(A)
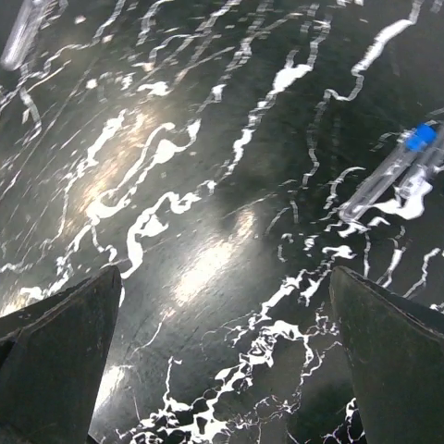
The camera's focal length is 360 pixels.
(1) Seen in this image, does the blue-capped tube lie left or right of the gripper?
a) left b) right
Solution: b
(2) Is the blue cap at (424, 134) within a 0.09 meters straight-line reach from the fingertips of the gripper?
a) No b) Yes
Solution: a
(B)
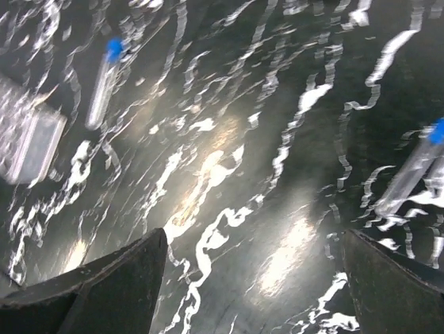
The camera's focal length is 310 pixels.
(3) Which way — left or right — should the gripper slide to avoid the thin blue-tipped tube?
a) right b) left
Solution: a
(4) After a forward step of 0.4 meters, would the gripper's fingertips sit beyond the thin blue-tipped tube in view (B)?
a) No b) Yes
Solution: b
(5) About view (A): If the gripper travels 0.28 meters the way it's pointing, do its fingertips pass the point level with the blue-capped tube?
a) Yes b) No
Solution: a
